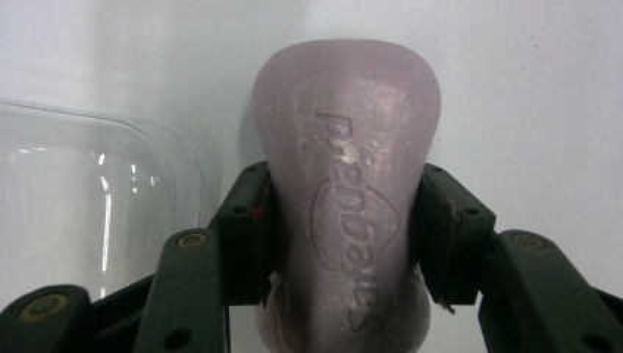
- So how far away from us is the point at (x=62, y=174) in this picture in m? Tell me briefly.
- Roughly 0.118 m from the viewpoint.
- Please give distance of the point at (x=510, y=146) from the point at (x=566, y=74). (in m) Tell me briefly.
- Approximately 0.030 m.
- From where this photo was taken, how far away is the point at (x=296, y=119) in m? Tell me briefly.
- 0.074 m or so.
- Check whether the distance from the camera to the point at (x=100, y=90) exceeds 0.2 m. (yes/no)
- No.
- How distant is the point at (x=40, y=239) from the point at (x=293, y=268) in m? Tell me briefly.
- Best guess: 0.110 m.
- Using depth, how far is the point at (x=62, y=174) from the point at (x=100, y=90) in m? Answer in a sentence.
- They're about 0.035 m apart.
